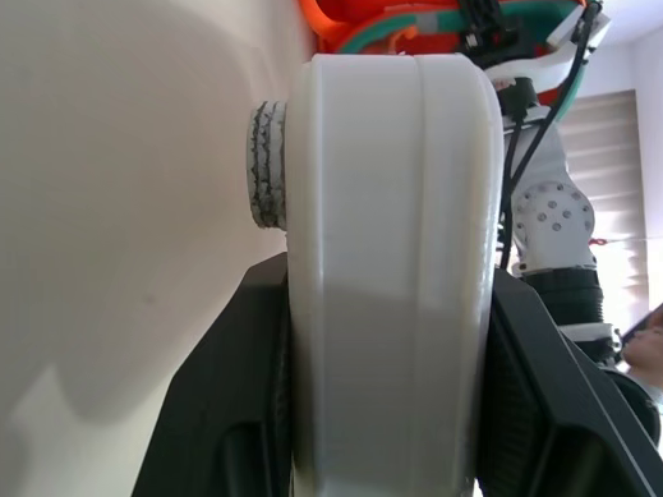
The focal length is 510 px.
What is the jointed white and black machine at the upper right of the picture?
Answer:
robot
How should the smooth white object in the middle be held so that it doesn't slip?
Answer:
firmly, from both sides
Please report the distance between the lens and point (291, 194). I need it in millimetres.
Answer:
65 mm
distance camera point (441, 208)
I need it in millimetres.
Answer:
63 mm
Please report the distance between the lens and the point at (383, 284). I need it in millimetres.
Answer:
64 mm
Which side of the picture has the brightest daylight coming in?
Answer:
the right side
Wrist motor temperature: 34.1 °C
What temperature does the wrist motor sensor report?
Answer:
34.1 °C
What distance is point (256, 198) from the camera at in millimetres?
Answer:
76 mm
